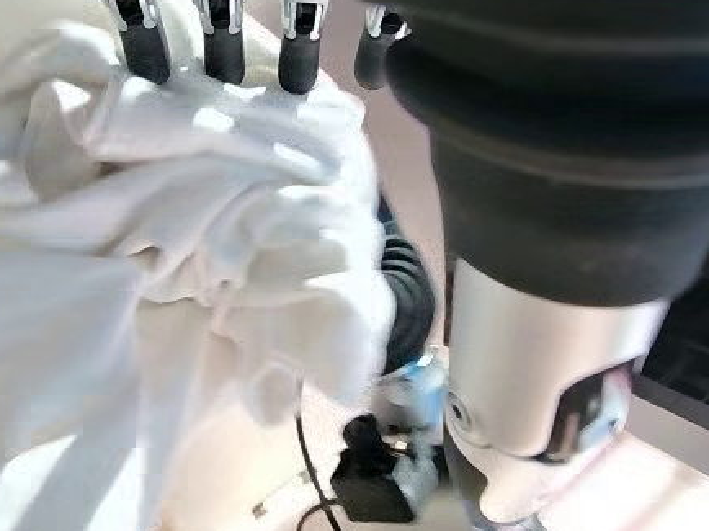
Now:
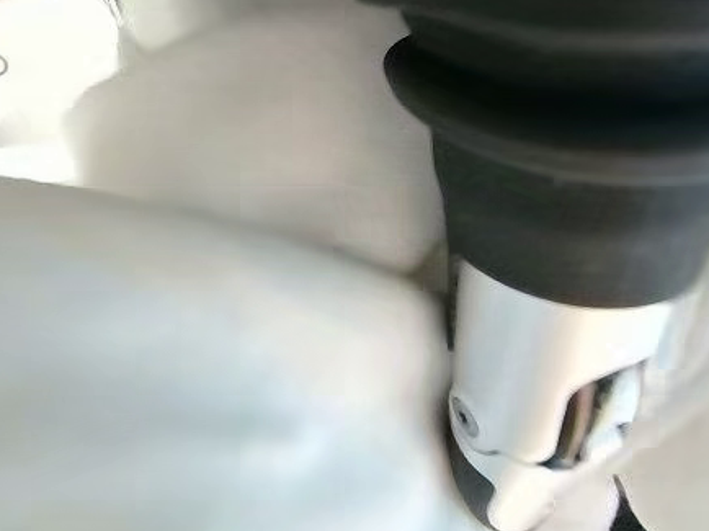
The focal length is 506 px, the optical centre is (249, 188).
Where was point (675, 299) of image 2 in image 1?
moved
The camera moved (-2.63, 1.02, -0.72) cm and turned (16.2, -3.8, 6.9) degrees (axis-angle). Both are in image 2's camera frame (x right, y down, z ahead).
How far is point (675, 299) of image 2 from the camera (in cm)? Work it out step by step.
Same point in image 1: it moved, so can't triangulate
Estimated depth ≈ 6.8 cm
